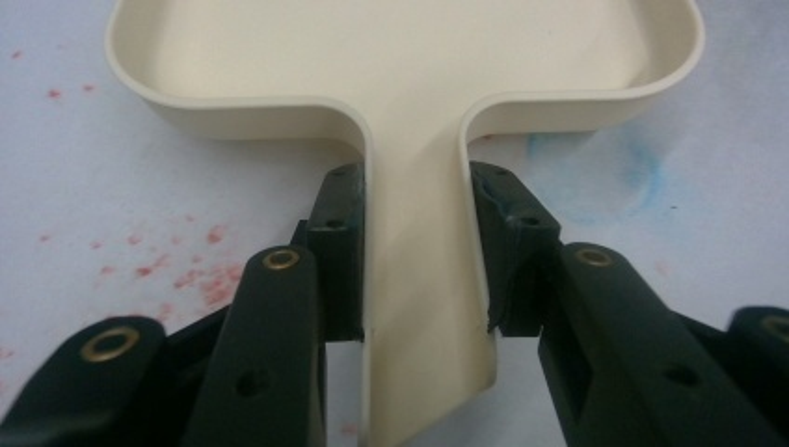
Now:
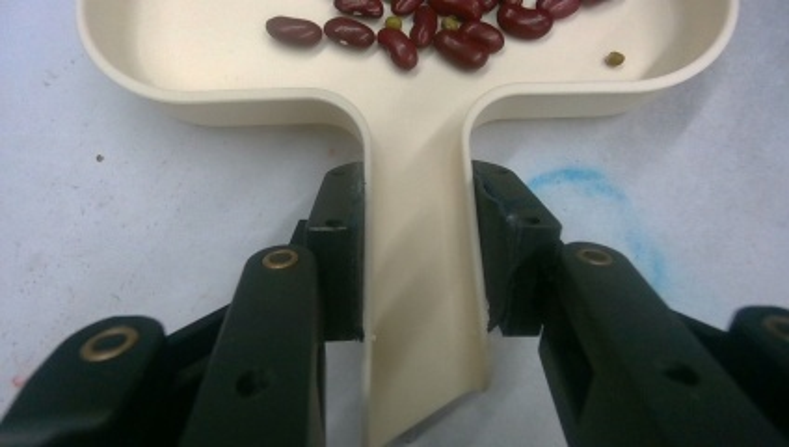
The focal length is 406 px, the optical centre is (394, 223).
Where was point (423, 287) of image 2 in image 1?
moved
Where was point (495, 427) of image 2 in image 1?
hidden
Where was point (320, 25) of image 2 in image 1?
out of view
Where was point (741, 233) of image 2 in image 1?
[724, 147]
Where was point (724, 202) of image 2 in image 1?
[710, 122]
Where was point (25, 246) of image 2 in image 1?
[135, 140]
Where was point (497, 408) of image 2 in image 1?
hidden
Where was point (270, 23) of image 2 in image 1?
out of view
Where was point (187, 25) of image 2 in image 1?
out of view
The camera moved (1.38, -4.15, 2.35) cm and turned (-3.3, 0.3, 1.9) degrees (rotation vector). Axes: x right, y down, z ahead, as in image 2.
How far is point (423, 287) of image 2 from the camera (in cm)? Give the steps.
Same point in image 1: it moved, so can't triangulate
Estimated depth ≈ 10.4 cm
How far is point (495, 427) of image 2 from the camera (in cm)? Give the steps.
Same point in image 1: hidden, so can't triangulate
Estimated depth ≈ 10.7 cm
